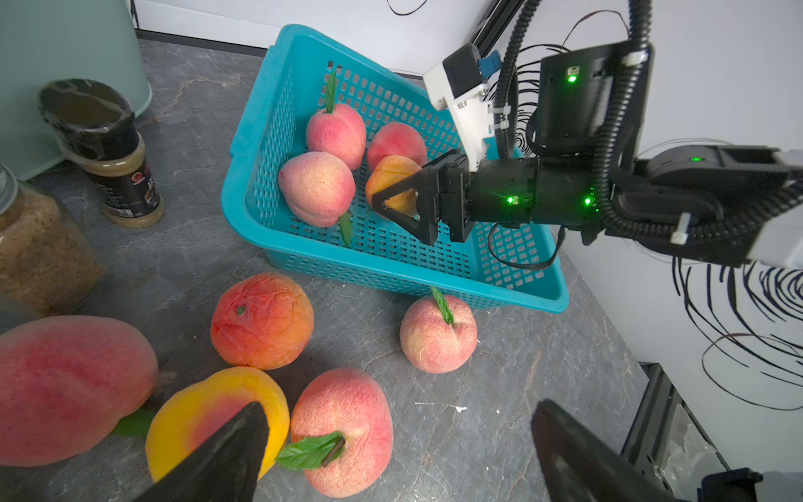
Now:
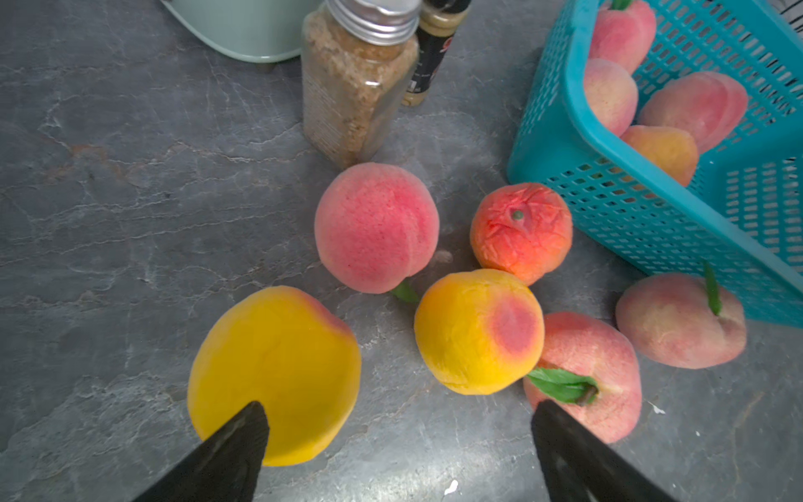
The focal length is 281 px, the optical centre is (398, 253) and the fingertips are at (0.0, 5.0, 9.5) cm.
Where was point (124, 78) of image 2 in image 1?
out of view
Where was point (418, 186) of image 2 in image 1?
[80, 333]
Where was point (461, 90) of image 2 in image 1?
[210, 195]
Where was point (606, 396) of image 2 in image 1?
[351, 443]
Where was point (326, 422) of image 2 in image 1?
out of view
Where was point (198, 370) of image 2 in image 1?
out of view
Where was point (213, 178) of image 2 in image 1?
out of view
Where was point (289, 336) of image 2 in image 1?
out of view
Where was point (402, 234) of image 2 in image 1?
[52, 395]
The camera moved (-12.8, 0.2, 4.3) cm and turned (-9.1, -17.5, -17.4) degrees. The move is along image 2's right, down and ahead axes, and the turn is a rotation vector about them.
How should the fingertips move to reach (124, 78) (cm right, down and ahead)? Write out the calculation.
Match in image 1: out of view, so can't triangulate
Depth ≈ 18.3 cm
Right of the camera ≈ -18.0 cm
Down from the camera ≈ -10.8 cm
Offset = (right, down, depth) - fingertips = (-18.0, -10.8, 18.3) - (0.0, 5.0, 9.5) = (-18.0, -15.8, 8.8) cm
Is that point where the fingertips would close? no
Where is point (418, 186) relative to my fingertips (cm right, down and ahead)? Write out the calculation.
Match in image 1: (80, 333)
Lens distortion: small
Corrected for the turn = (80, 333) rotated by (9.1, 17.5, 17.4) degrees = (229, 210)
Parallax in x = 229 - 418 = -189 px
Pixels from centre = 229 - 398 = -169 px
Depth = (focal length * move right - pixels from centre * move ahead) / parallax = (281 * (-12.8) - (-169) * 4.3) / (-189) = (-3596.8 - (-726.7)) / (-189) = -2870.1 / (-189) = 15.2 cm
Right of the camera ≈ 1.1 cm
Down from the camera ≈ -3.4 cm
Offset = (right, down, depth) - fingertips = (1.1, -3.4, 15.2) - (0.0, 5.0, 9.5) = (1.1, -8.4, 5.7) cm
Is that point where the fingertips would close? no
